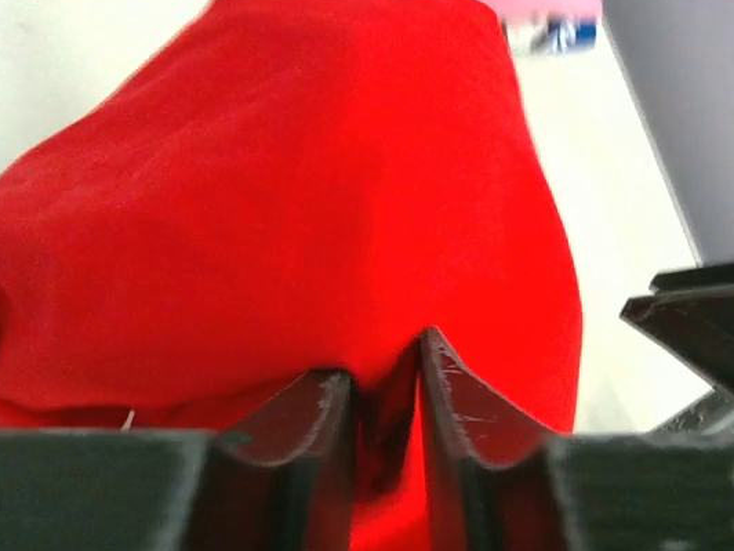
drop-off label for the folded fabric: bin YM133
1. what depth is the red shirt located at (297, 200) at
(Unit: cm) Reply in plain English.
The camera is 13.6 centimetres from the red shirt located at (297, 200).
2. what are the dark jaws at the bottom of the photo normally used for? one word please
gripping
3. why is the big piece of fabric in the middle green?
it's not green, it's red
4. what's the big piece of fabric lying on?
a white surface
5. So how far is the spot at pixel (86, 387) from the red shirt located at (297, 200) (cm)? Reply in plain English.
approx 6.8 centimetres
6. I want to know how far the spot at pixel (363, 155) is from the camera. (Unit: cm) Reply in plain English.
I'd estimate 14.4 centimetres.
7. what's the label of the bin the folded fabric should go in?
the folded fabric should go in bin YM133.
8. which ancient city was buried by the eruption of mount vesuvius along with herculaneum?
pompeii
